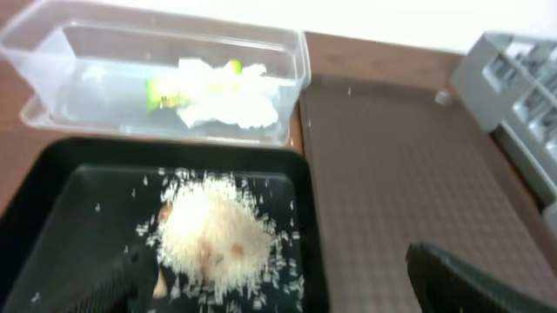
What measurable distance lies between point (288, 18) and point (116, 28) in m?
0.33

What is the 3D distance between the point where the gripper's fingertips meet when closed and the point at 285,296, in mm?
192

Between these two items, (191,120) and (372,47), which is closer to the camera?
(191,120)

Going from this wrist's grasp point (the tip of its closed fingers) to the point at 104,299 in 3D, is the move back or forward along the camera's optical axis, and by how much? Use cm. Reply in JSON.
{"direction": "back", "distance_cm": 2.7}

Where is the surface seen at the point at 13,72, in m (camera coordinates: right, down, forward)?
(-0.370, -0.117, 0.388)

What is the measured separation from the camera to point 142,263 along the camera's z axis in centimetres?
8.6

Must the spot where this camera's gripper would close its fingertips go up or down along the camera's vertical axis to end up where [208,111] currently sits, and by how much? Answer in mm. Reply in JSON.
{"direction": "up", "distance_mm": 88}

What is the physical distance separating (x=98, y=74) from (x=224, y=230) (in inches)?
8.14

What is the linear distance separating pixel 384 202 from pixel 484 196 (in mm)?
153

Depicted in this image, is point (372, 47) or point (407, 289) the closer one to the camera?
point (407, 289)

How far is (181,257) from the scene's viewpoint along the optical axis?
0.27m

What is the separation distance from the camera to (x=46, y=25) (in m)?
0.33

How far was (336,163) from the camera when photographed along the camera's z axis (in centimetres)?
37.5

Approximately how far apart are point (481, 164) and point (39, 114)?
60.7 cm

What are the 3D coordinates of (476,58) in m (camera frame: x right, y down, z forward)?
(0.352, -0.178, 0.504)

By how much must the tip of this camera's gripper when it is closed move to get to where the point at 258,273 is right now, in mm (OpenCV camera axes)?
(-21, 77, 174)

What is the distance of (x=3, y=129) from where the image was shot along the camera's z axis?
327 millimetres

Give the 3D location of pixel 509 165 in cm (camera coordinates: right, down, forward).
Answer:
(35.3, 1.3, 43.1)

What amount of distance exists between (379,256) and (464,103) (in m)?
0.38

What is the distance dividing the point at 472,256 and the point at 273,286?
9.09 inches

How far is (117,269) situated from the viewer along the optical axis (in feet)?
0.24

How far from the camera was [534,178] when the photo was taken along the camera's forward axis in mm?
395

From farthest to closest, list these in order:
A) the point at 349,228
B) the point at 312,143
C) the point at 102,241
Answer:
the point at 312,143 > the point at 349,228 > the point at 102,241

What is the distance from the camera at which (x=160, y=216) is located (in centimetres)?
28.8

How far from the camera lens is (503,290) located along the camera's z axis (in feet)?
0.20

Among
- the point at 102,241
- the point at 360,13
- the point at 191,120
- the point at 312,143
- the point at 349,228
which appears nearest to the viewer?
the point at 102,241

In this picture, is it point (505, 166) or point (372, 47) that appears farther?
point (372, 47)
